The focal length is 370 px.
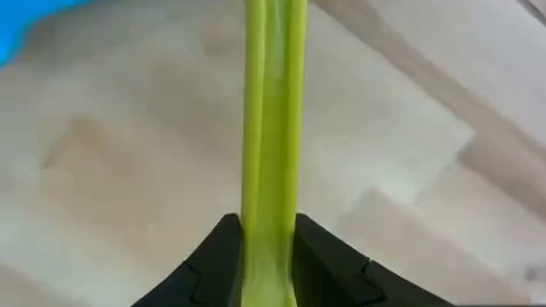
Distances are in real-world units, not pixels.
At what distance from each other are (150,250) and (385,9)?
0.454 ft

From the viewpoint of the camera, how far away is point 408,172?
160 mm

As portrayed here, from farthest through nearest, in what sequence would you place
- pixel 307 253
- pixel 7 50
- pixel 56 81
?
pixel 56 81, pixel 7 50, pixel 307 253

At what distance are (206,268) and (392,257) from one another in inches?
4.90

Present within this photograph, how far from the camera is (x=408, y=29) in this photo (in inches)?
5.61

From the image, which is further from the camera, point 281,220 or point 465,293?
point 465,293

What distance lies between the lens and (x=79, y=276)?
0.167 metres

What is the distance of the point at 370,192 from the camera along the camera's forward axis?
0.161 m

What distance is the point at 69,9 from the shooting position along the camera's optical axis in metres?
0.132

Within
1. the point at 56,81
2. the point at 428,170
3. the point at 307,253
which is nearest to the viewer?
the point at 307,253

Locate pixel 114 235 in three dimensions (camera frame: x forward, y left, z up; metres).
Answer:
(0.161, 0.072, -0.037)

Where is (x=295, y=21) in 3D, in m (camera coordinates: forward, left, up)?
(0.095, -0.005, 0.033)

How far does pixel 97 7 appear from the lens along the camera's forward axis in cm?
13.3

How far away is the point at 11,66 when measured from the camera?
0.449ft

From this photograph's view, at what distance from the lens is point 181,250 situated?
0.542ft

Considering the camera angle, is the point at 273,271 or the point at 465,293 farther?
the point at 465,293

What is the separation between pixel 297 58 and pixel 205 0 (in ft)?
0.191

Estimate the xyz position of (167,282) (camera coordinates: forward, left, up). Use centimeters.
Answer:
(6.4, 1.9, -2.3)

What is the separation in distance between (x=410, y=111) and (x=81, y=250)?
0.155 metres

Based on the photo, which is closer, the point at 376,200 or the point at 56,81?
the point at 56,81

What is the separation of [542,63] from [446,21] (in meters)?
0.041

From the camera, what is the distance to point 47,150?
148 millimetres
